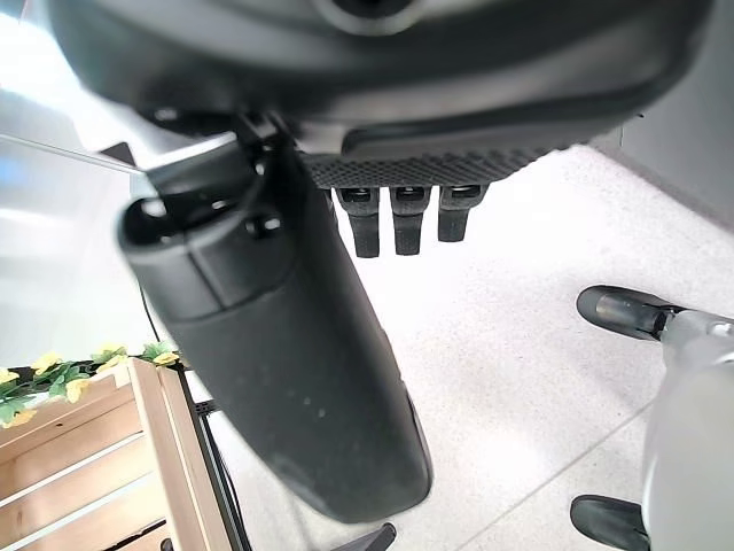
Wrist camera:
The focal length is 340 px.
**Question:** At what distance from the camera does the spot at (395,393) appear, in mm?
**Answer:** Its depth is about 94 mm.

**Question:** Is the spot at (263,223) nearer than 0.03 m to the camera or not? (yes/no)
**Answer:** No.

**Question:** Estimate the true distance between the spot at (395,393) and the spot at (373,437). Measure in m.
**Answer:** Straight line: 0.013 m.

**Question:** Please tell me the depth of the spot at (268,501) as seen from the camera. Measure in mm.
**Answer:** Depth: 900 mm.

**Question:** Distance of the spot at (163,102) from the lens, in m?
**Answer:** About 0.048 m.

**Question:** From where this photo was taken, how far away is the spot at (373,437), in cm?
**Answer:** It's about 9.0 cm away.

